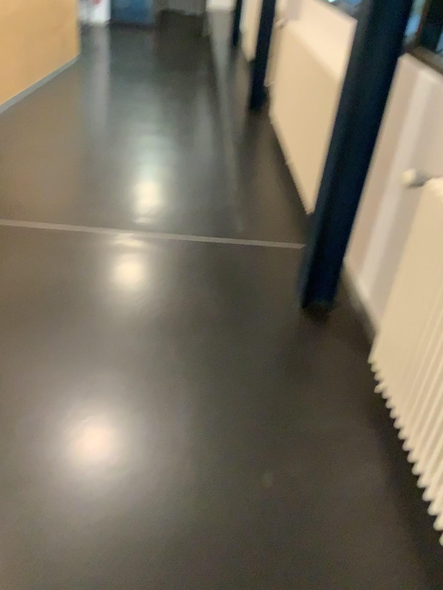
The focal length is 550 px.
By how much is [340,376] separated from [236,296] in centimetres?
66

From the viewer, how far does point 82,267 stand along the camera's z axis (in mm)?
2669

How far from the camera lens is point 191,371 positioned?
2143mm

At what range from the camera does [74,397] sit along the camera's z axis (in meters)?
1.95

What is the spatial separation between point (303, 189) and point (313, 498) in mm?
1839

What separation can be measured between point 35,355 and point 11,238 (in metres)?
0.97

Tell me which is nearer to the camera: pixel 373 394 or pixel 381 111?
pixel 373 394

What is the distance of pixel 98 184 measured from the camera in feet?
11.9

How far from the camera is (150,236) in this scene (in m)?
3.01

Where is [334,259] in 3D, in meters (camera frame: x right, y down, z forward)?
(0.51, -0.16, 2.50)

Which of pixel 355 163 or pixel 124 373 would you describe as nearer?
pixel 124 373

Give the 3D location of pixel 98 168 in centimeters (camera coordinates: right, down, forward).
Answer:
(-88, -90, 389)

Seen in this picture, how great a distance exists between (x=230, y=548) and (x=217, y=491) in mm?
185

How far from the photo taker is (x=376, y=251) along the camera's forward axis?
2306mm

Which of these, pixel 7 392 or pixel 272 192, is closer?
pixel 7 392

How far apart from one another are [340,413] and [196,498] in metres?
0.65

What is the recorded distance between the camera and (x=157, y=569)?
1485 millimetres

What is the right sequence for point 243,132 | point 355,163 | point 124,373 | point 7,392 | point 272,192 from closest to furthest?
point 7,392
point 124,373
point 355,163
point 272,192
point 243,132

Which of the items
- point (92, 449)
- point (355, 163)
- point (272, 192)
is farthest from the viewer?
point (272, 192)

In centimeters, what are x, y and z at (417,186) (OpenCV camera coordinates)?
(67, -37, 187)

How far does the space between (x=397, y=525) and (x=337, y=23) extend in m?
2.68

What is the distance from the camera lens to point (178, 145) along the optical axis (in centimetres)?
454

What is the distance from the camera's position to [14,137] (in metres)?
4.39
